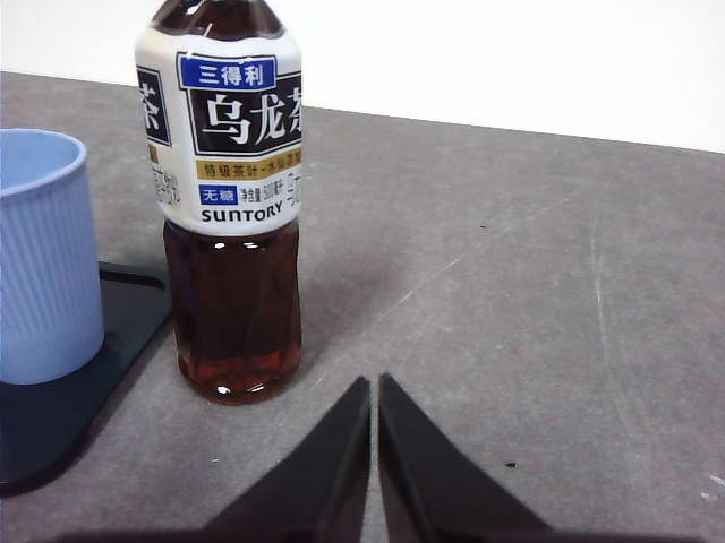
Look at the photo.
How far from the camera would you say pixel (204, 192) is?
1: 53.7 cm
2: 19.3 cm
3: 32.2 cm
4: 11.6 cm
2
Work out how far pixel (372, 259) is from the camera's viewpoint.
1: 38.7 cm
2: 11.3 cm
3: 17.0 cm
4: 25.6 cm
1
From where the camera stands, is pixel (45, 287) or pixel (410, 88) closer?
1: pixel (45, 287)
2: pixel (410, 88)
1
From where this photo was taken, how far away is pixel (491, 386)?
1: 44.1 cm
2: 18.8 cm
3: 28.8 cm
3
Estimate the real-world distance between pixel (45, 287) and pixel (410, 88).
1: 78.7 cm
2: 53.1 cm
2
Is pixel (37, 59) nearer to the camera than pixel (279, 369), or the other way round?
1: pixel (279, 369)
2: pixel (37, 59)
1
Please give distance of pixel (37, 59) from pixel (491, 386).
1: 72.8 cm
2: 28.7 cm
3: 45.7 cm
1
